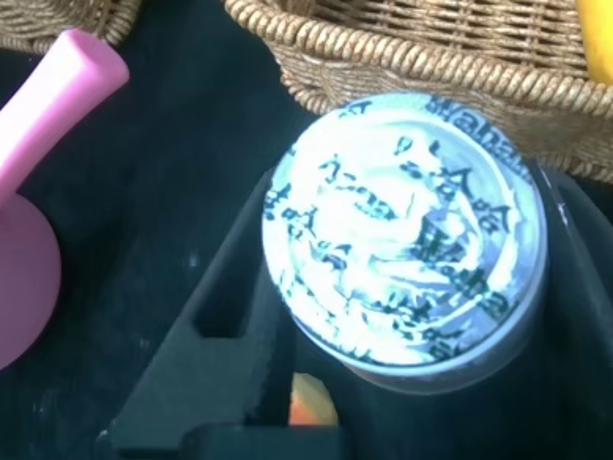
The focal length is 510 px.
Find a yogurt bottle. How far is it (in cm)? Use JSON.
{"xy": [405, 227], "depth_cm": 8.7}
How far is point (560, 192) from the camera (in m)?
0.110
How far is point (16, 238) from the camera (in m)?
0.190
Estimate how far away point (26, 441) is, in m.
0.203
